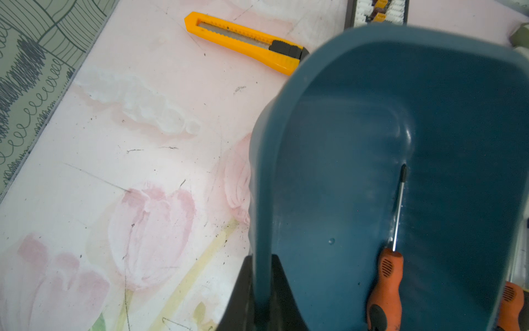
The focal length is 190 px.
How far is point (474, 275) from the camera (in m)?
0.130
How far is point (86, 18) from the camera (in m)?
0.247
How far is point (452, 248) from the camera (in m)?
0.140
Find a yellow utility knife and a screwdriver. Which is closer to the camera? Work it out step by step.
Yellow utility knife: at (270, 50), depth ≈ 21.2 cm
Screwdriver: at (384, 307), depth ≈ 16.4 cm
Comparison: 16.4 < 21.2
Closer: screwdriver
